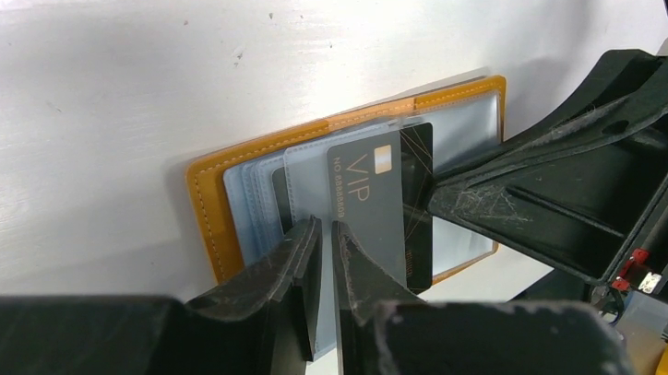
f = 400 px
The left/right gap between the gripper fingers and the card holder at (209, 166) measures 0.037 metres to the left.
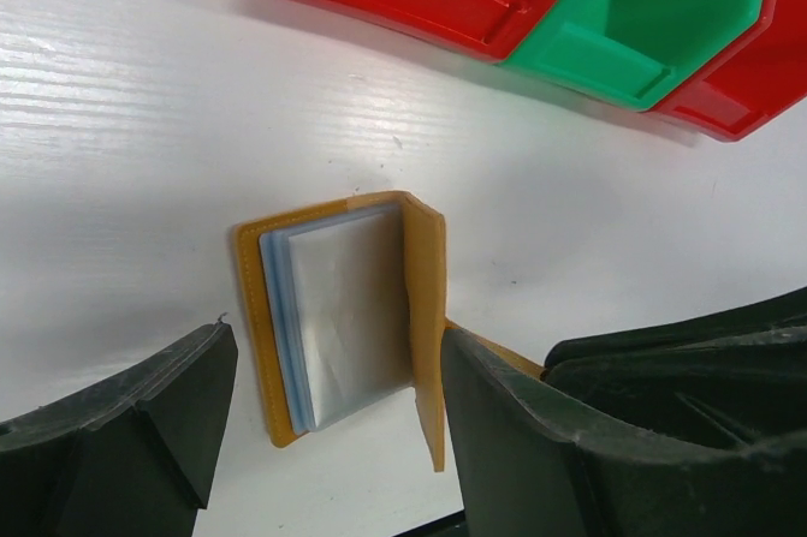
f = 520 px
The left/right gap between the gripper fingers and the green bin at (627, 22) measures 0.162 metres to the right.
